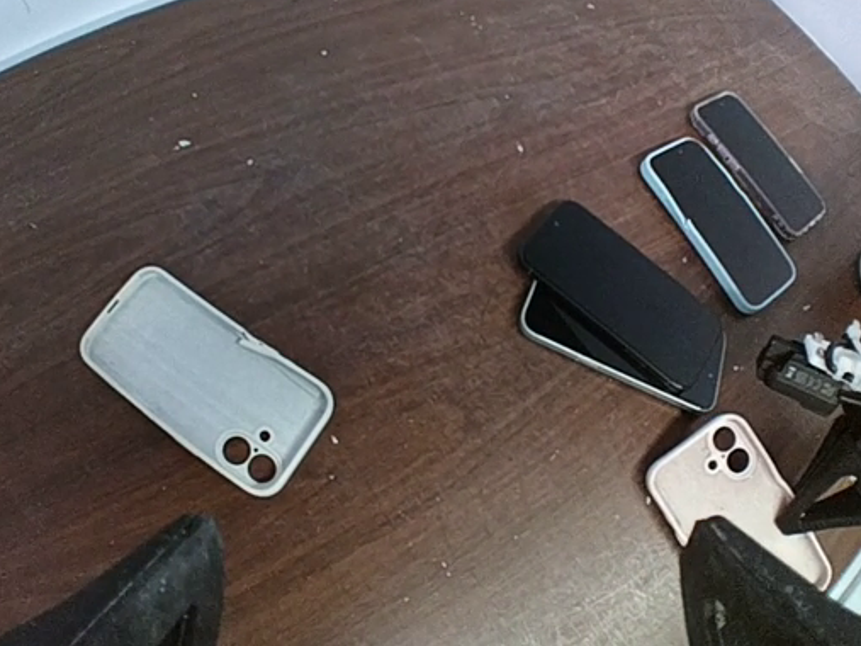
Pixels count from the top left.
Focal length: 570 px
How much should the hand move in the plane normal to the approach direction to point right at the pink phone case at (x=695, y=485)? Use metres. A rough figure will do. right 0.16; down 0.18
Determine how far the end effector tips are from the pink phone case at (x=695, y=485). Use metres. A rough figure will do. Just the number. 0.30
